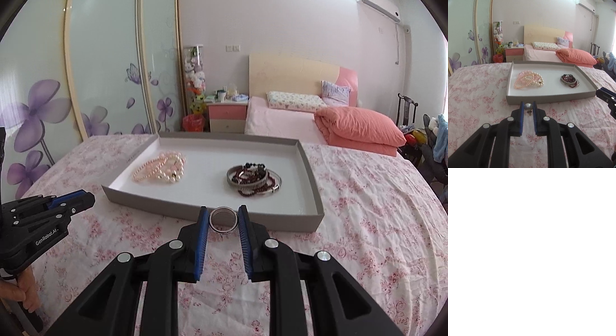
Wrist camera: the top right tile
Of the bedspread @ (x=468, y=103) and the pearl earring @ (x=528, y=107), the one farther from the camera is the bedspread.
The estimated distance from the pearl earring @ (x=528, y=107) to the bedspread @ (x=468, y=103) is 8 inches.
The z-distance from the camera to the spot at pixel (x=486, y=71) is 13 inches.
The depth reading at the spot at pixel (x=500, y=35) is 63 inches.
